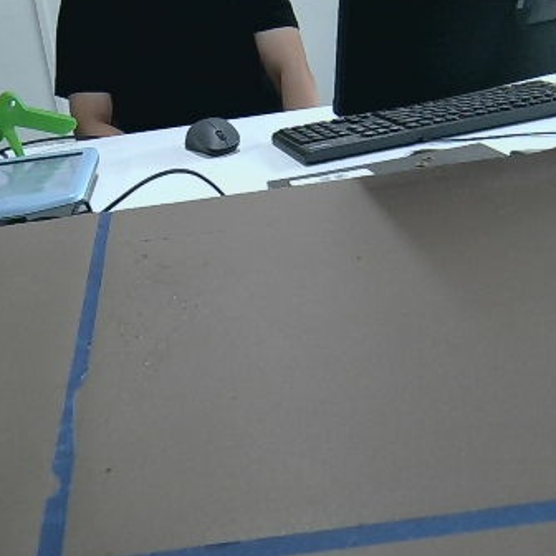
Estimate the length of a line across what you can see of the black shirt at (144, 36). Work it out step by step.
Actual size ≈ 48.6 cm
Edge pixels: (56, 44), (297, 23)
Size in pixels = √((297 - 56)² + (44 - 23)²) = 242 px
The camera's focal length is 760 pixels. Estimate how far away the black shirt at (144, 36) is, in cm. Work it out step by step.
Distance from the camera = focal length · actual size / size in pixels = 760 · 48.6 / 242 = 152.6 cm
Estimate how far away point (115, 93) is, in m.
1.55
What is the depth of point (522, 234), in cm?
49.7
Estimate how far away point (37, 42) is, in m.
2.36
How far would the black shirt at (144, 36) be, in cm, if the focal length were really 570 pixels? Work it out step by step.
Distance from the camera = focal length · actual size / size in pixels = 570 · 48.6 / 242 = 114.5 cm
